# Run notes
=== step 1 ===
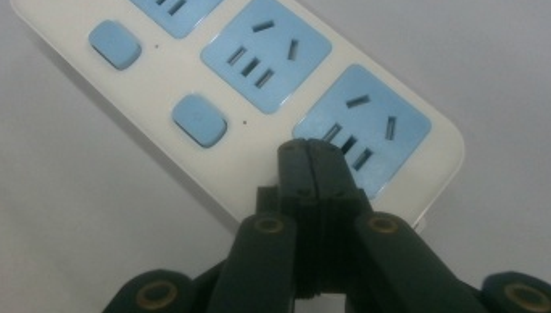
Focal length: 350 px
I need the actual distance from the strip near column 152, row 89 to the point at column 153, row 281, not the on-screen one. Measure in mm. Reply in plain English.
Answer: The distance separating the strip near column 152, row 89 and the point at column 153, row 281 is roughly 76 millimetres.
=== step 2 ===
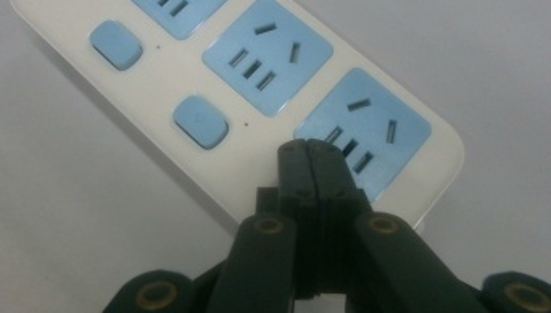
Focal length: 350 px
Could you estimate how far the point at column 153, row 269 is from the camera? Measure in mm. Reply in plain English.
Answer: The estimated depth of the point at column 153, row 269 from the camera is 136 millimetres.
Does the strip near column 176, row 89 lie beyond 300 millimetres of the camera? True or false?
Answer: false
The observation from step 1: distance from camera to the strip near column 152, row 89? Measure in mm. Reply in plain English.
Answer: The z-distance from the camera to the strip near column 152, row 89 is 119 millimetres.
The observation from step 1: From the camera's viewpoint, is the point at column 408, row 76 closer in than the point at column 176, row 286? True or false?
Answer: false
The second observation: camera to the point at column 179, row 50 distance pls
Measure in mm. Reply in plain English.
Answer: Looking through the camera, the point at column 179, row 50 is about 121 millimetres away.
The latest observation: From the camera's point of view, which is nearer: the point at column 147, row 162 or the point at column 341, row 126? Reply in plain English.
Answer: Checking the point at column 147, row 162 against the point at column 341, row 126, the one with less depth is the point at column 341, row 126.
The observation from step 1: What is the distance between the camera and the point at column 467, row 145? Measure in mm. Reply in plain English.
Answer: Seen from the camera, the point at column 467, row 145 lies at a depth of 142 millimetres.
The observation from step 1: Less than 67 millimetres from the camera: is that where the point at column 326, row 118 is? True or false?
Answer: false
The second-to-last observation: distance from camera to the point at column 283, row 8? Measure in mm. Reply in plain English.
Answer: Relative to the camera, the point at column 283, row 8 sits at a depth of 123 millimetres.
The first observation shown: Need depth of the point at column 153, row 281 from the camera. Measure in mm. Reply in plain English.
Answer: The z-distance from the camera to the point at column 153, row 281 is 61 millimetres.
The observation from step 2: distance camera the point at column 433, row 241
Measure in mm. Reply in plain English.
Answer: The camera sees the point at column 433, row 241 at a depth of 137 millimetres.
